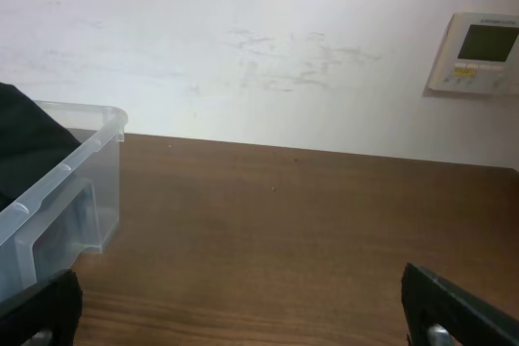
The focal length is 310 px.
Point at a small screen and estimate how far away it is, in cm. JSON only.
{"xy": [487, 53], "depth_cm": 51.7}
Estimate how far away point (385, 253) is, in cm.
36.7
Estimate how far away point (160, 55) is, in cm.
55.6
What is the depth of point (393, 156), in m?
0.617
